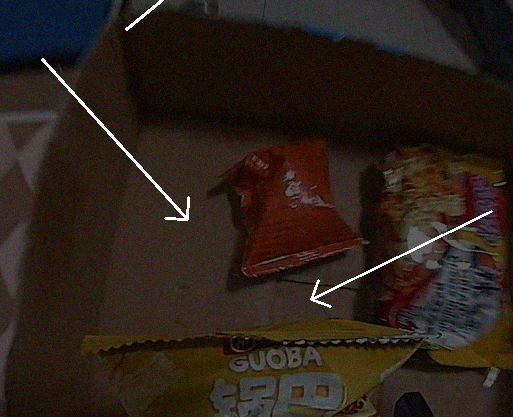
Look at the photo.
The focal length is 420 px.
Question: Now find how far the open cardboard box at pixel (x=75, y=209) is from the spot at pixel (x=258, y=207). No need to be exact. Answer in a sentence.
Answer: From the spot at pixel (x=258, y=207) to the open cardboard box at pixel (x=75, y=209) it is 11 cm.

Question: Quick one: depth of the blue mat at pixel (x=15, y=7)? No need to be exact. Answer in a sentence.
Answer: As far as I can tell, the blue mat at pixel (x=15, y=7) is 61 cm from the camera.

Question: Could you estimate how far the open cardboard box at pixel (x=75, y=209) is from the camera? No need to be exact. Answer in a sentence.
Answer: The camera sees the open cardboard box at pixel (x=75, y=209) at a depth of 21 cm.

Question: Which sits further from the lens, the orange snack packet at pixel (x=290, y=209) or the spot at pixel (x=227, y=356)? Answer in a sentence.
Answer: Between the spot at pixel (x=227, y=356) and the orange snack packet at pixel (x=290, y=209), the object deeper in the scene is the orange snack packet at pixel (x=290, y=209).

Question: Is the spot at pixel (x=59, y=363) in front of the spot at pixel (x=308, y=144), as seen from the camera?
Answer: yes

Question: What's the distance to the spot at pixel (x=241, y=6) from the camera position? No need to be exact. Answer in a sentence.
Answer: The camera sees the spot at pixel (x=241, y=6) at a depth of 131 cm.

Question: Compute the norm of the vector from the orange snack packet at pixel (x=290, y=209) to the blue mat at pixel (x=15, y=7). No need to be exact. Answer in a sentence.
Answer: distance from the orange snack packet at pixel (x=290, y=209) to the blue mat at pixel (x=15, y=7) is roughly 70 cm

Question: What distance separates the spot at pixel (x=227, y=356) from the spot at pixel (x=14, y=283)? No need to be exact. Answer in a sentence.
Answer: The distance from the spot at pixel (x=227, y=356) to the spot at pixel (x=14, y=283) is 25 cm.

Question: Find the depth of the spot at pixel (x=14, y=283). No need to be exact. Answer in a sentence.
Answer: The photo places the spot at pixel (x=14, y=283) at a depth of 27 cm.

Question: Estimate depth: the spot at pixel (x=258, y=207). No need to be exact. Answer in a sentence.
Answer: The camera is separated from the spot at pixel (x=258, y=207) by 26 cm.

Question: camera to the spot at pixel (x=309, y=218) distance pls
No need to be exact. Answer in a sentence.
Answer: The scene depth at the spot at pixel (x=309, y=218) is 26 cm.

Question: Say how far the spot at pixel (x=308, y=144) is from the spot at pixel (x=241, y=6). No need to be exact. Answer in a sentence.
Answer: The distance separating the spot at pixel (x=308, y=144) and the spot at pixel (x=241, y=6) is roughly 122 cm.

